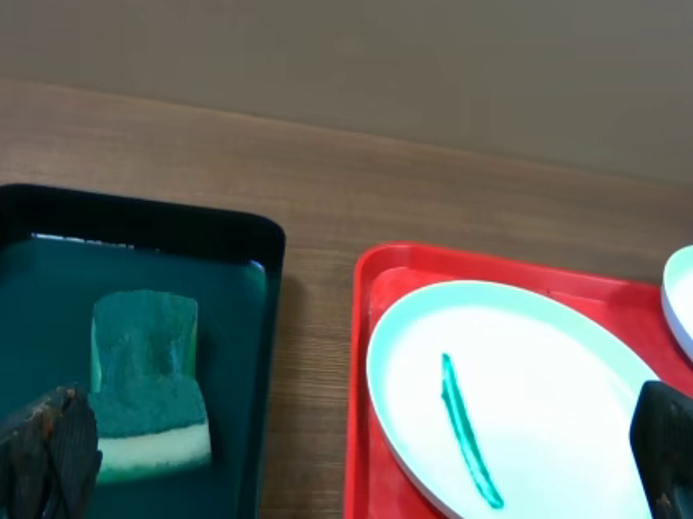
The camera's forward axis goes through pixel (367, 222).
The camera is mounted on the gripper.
Q: What move, in inches along the camera axes (x right, y down, z forward), would bring the gripper's fingertips exactly to the green sponge?
A: -3.8, 1.8, 5.5
